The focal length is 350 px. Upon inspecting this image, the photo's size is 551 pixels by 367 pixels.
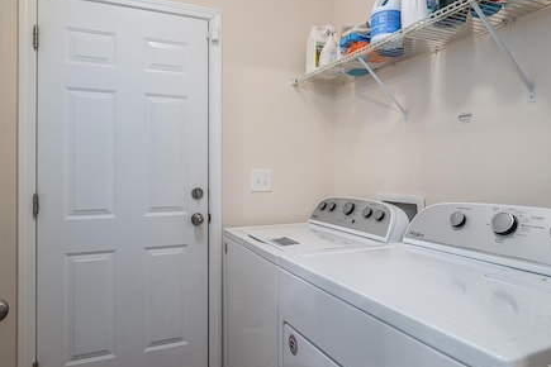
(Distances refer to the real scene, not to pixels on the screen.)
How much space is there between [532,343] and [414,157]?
1.20 meters

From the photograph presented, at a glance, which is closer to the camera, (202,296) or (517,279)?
(517,279)

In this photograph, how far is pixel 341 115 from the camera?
2.30m

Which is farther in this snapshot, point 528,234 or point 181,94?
point 181,94

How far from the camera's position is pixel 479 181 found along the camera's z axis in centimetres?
143

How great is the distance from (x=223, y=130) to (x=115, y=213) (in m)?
0.74

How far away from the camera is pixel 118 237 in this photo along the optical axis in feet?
6.12

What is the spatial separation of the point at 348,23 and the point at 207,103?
3.40 feet

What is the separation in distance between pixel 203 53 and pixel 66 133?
84 cm

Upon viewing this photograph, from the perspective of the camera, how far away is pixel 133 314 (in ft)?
6.26

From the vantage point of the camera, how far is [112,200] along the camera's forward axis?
1.85 meters

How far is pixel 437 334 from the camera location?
68 centimetres

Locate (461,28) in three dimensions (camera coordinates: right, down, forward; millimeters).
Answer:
(734, -615, 1374)

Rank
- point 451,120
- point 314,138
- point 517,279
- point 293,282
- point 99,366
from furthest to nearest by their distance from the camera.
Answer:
point 314,138
point 99,366
point 451,120
point 293,282
point 517,279

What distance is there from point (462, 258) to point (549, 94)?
633 mm

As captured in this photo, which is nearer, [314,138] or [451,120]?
[451,120]

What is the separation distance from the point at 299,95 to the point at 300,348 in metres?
1.56

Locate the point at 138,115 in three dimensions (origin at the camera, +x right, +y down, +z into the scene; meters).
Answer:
(-0.73, -0.37, 1.87)

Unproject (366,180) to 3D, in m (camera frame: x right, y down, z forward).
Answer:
(0.53, -0.02, 2.04)

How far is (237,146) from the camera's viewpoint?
2.11 m

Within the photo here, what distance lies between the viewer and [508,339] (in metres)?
0.63

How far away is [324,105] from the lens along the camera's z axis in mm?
2330

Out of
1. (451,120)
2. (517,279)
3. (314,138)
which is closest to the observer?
(517,279)
